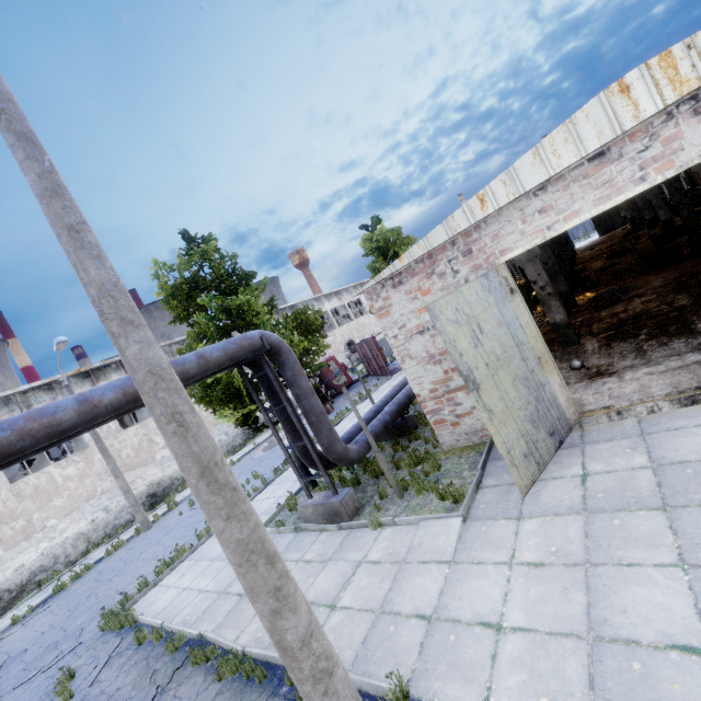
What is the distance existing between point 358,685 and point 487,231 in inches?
319

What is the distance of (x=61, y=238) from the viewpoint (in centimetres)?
346

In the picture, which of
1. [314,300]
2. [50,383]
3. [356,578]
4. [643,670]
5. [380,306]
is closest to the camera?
[643,670]

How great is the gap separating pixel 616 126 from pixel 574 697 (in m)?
7.91

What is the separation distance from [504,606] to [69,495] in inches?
946

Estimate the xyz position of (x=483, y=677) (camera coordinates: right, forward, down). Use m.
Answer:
(1.51, 3.98, 3.71)

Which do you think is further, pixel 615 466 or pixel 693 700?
pixel 615 466

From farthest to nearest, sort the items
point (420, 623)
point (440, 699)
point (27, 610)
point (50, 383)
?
point (50, 383), point (27, 610), point (420, 623), point (440, 699)

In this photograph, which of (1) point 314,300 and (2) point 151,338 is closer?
(2) point 151,338

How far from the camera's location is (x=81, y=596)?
13.5 meters

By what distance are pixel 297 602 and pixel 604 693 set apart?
3063mm

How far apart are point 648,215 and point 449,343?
32.8 metres

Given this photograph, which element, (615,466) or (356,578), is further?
(356,578)

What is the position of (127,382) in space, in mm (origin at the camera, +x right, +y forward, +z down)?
(-3962, 6230, 574)

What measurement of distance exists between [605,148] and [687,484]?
5661 mm

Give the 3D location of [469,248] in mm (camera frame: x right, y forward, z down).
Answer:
(2685, 7918, -2314)

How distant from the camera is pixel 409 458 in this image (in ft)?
32.0

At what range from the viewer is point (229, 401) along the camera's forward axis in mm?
10547

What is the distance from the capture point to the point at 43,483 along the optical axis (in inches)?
757

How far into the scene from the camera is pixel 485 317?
684cm

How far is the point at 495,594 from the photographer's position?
4.89 meters

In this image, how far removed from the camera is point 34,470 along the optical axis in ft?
107

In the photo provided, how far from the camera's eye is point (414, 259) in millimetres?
8391
